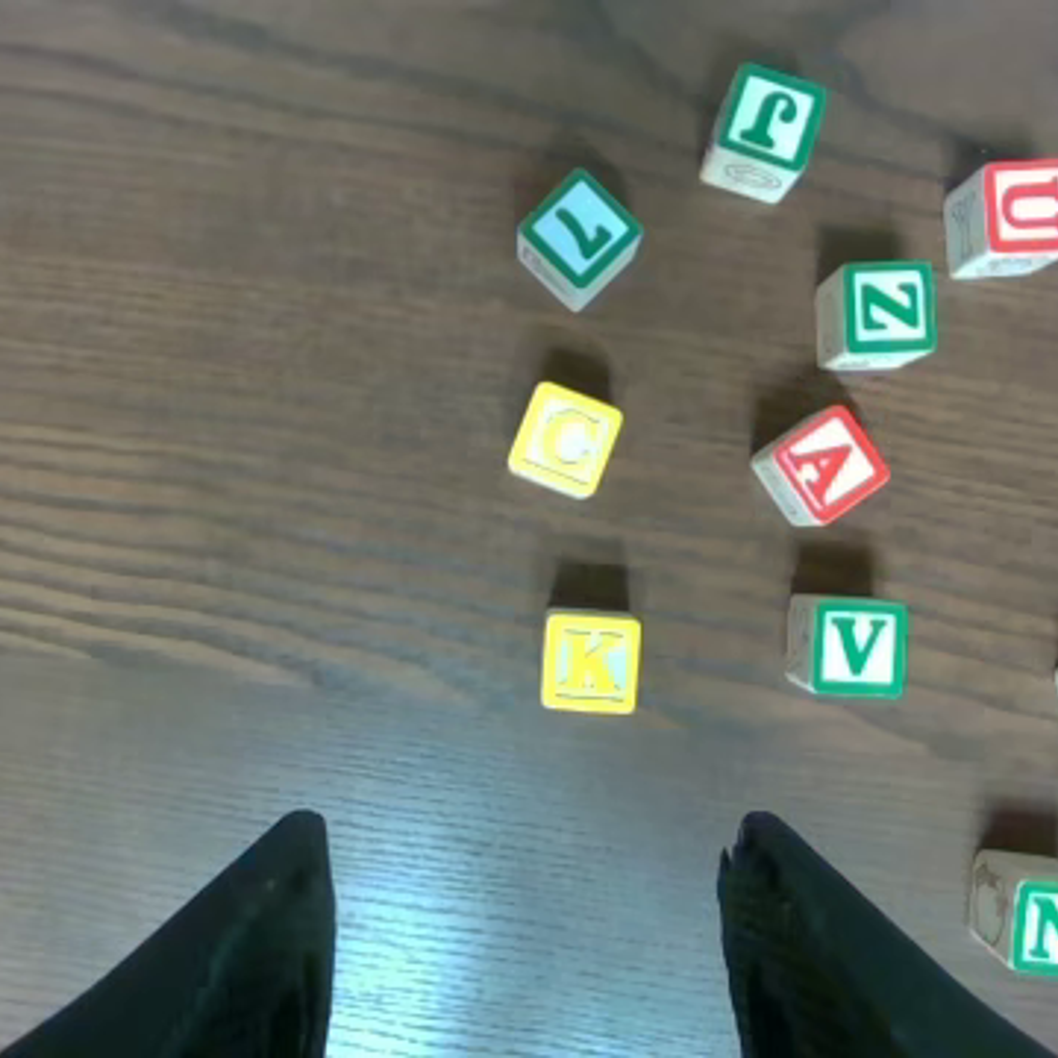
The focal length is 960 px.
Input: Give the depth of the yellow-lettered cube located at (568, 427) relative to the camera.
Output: about 307 millimeters
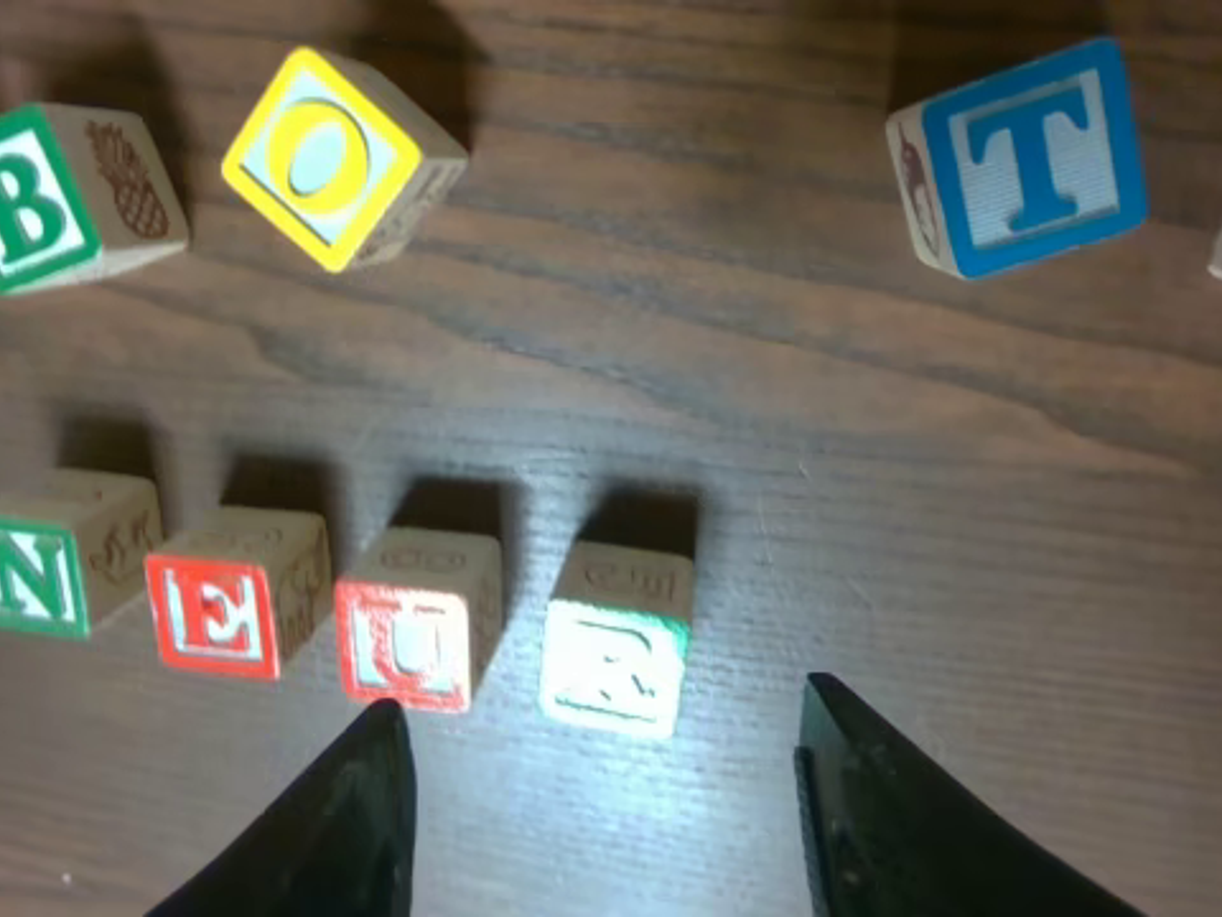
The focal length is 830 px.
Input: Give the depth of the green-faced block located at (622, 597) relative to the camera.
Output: about 175 millimeters
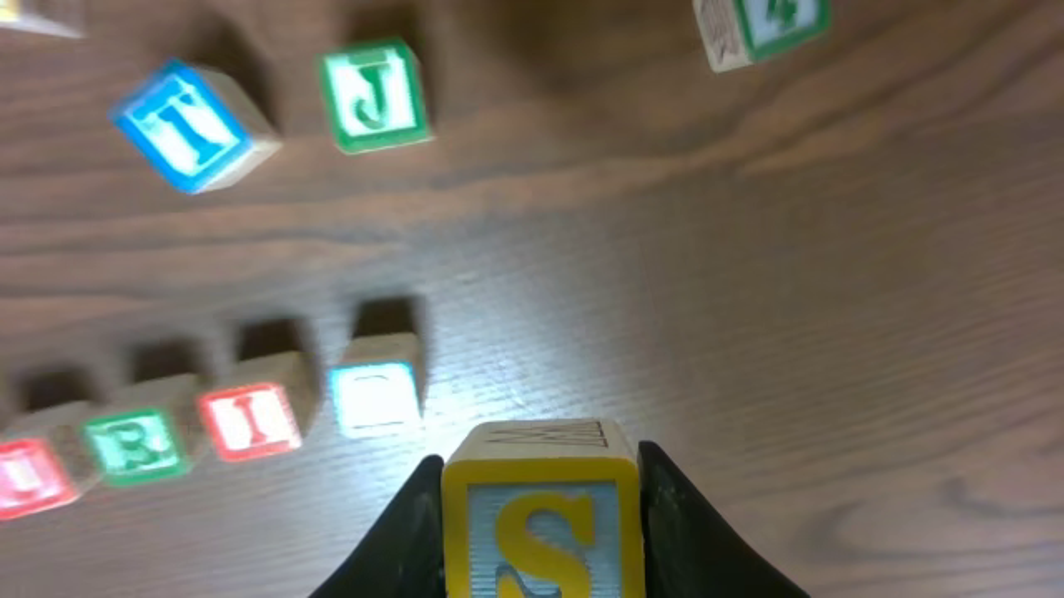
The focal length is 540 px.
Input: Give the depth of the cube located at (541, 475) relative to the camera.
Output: about 79 millimeters
